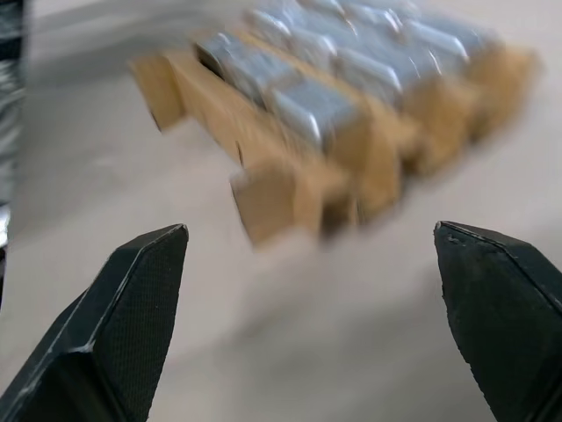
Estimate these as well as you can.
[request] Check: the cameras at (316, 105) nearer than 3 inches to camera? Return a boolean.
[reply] false
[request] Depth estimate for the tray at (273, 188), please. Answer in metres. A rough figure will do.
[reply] 0.15 metres
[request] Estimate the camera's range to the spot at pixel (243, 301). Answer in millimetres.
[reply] 135 millimetres
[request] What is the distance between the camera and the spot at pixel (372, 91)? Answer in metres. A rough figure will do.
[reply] 0.17 metres
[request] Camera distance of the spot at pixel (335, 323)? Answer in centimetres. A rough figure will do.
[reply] 12 centimetres
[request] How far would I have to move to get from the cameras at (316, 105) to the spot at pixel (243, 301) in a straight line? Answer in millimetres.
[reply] 90 millimetres
